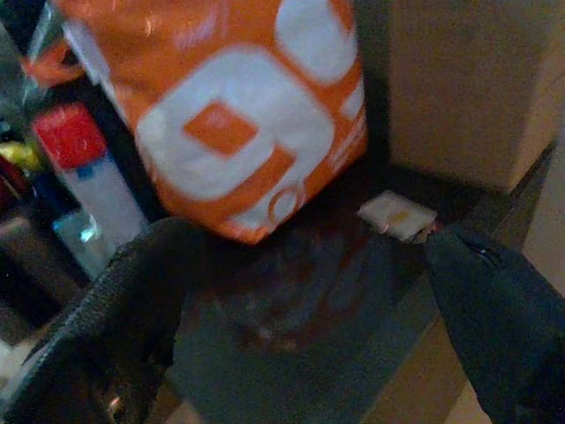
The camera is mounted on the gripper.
Is point column 215, row 359 nearer to the camera than point column 477, row 292, or the other way round? Reply in plain English.
Answer: Measured from the camera, the closer of point column 477, row 292 and point column 215, row 359 is point column 477, row 292.
Is point column 159, row 79 nearer to the camera than point column 94, row 136, or the other way round? Reply in plain English.
Answer: Measured from the camera, the closer of point column 94, row 136 and point column 159, row 79 is point column 159, row 79.
Is point column 459, row 85 nearer to the camera than point column 479, row 248, or the other way round? Reply in plain English.
Answer: Measured from the camera, the closer of point column 479, row 248 and point column 459, row 85 is point column 479, row 248.
How much distance separates the camera from point column 519, row 321 in inches? Reply in plain English.
Answer: The estimated depth of point column 519, row 321 from the camera is 2.6 inches.
Can you estimate how far point column 215, row 359 is from point column 479, row 248 in inches? Reply in plain English.
Answer: The 3D distance between point column 479, row 248 and point column 215, row 359 comes to 14.0 inches.
Measure point column 459, row 85 to point column 519, row 321, straight line. Answer in inches. Reply in plain English.
Answer: Point column 459, row 85 and point column 519, row 321 are 17.5 inches apart.
Measure the straight-line distance from point column 477, row 292 to point column 94, row 136. Answer in inches. Reply in plain English.
Answer: The 3D distance between point column 477, row 292 and point column 94, row 136 comes to 17.7 inches.
